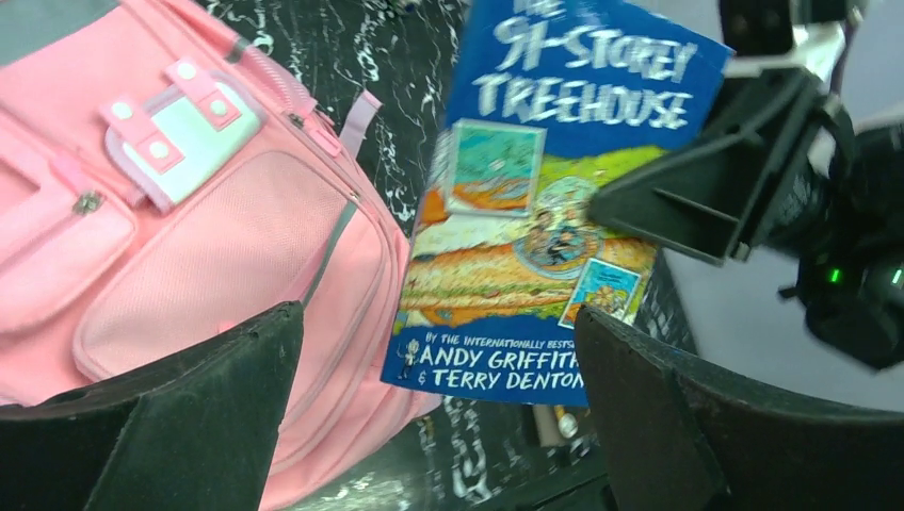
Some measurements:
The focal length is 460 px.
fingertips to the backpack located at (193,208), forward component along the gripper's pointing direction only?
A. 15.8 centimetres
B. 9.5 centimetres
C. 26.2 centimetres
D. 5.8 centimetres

A.

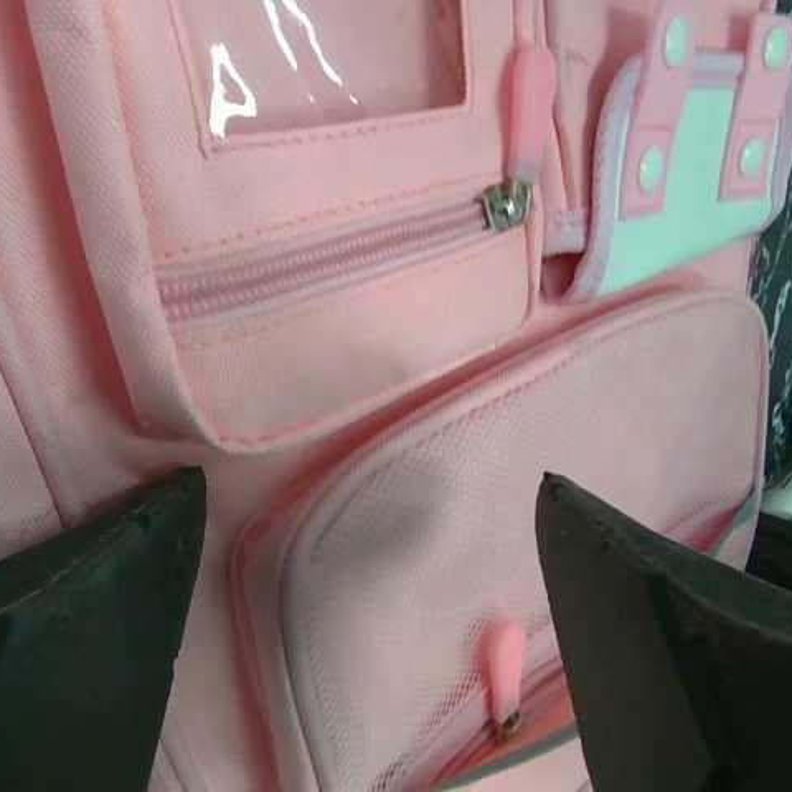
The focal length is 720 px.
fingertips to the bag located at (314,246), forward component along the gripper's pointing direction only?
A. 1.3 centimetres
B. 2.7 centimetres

B.

